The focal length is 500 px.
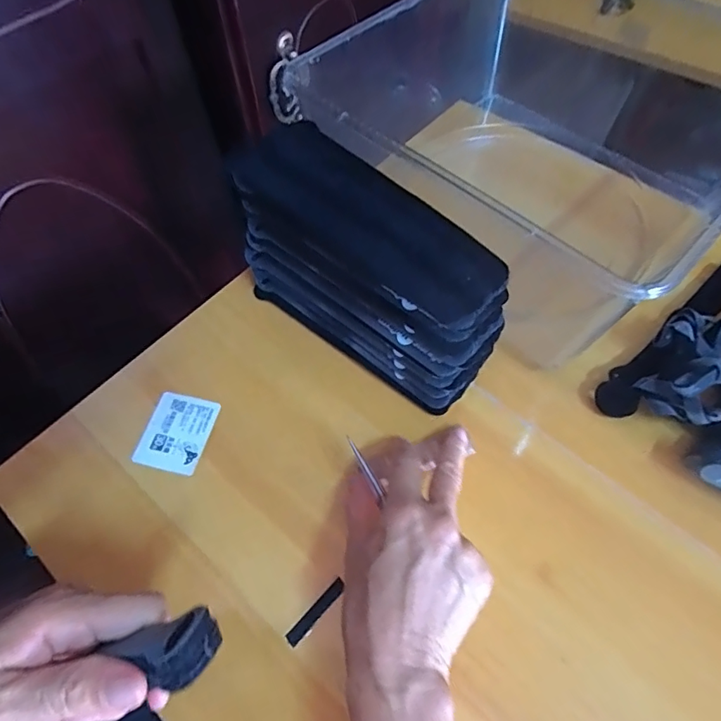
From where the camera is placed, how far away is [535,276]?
43.9cm

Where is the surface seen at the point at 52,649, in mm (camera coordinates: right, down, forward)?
(-135, 127, 217)

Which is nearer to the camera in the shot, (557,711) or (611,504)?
(557,711)

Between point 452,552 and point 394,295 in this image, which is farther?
point 394,295

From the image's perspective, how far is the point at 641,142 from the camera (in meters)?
1.006

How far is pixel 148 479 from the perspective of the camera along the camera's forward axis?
36.8 centimetres

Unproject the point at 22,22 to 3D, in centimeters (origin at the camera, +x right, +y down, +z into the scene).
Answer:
(-22.8, -22.8, 33.5)

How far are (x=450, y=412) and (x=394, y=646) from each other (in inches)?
6.85

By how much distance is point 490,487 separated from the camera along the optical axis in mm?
353

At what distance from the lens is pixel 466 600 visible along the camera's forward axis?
0.877 ft

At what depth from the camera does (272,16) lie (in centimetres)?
44.9

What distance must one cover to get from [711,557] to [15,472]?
48.8 centimetres

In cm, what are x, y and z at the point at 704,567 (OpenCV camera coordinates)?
(22.0, 13.2, 31.8)

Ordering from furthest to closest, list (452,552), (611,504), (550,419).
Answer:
(550,419) → (611,504) → (452,552)

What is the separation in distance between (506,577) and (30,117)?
0.480 m

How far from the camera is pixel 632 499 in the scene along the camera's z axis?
349 millimetres

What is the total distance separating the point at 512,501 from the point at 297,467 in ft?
0.518

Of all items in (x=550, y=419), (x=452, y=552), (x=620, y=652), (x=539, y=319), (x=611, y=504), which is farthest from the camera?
(x=539, y=319)

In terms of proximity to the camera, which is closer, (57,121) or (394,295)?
(394,295)

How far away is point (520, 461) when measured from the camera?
36.4 cm

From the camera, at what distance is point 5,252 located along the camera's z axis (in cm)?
42.1

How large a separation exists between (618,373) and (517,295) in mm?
102

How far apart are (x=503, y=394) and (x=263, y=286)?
22.3 cm
